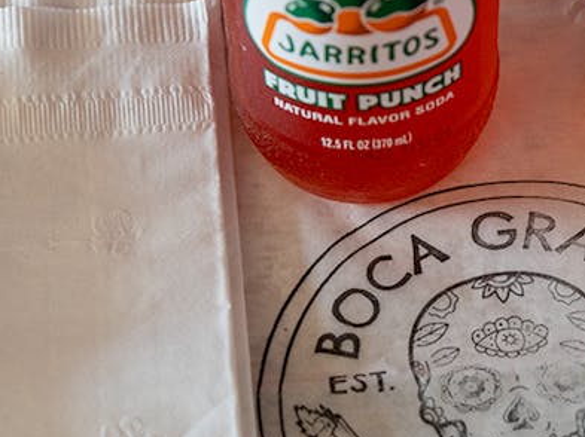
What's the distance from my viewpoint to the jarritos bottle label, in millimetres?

469 mm

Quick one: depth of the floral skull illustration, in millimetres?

494 mm

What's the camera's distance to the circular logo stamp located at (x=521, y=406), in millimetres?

493 mm

